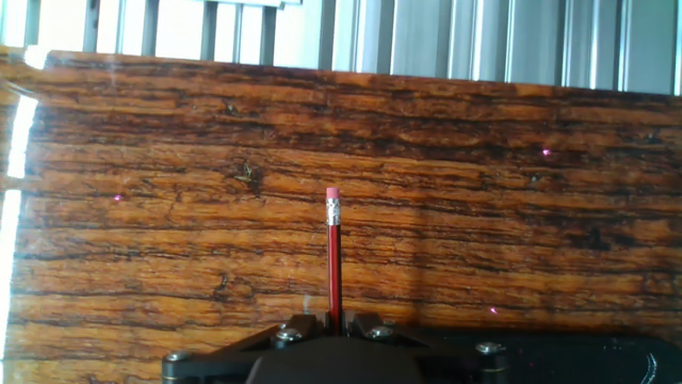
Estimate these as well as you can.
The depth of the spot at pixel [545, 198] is 0.323 m.
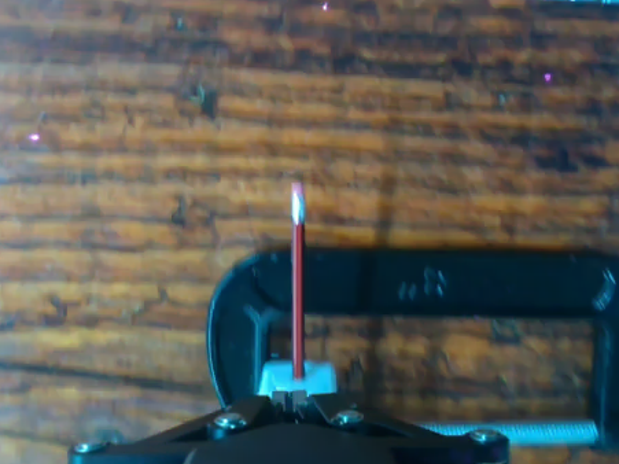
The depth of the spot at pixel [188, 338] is 0.421 m.
